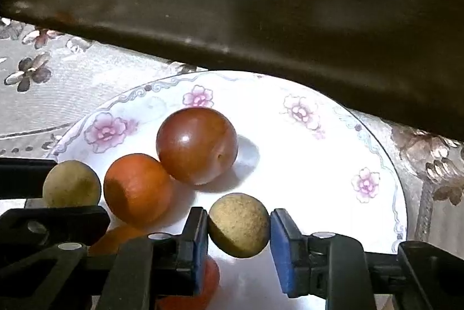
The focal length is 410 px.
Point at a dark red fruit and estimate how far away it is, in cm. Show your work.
Pixel: (197, 143)
Opposite edges: (163, 166), (231, 123)
Size in the image = √((231 - 163)² + (166 - 123)²) = 80 px
Physical size ≈ 4.0 cm
Distance from the camera = focal length × physical size / size in the image = 410 × 4.0 / 80 = 20.5 cm
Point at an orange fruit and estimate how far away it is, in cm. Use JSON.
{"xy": [138, 187], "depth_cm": 18.8}
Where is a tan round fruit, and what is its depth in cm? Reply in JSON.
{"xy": [71, 184], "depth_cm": 16.2}
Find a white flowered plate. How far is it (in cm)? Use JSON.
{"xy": [375, 148], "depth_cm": 20.0}
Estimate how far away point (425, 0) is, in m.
0.204
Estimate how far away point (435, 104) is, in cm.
24.3
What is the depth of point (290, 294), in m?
0.100
